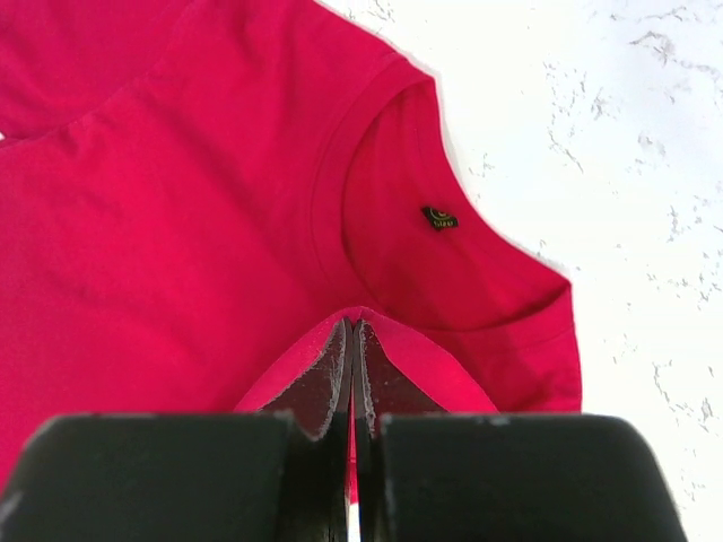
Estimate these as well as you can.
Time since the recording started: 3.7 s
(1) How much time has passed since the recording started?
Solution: 3.7 seconds have passed since the recording started.
(2) Work out how far the small dark neck label at 440,217 is from the camera's viewpoint. In centimetres, please.
Solution: Approximately 25 centimetres.
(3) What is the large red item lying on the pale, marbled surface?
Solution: a red T-shirt
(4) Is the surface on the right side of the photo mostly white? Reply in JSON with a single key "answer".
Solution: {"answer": "yes"}
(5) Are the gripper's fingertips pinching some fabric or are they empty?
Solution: The fingertips are pinching a fold of fabric.
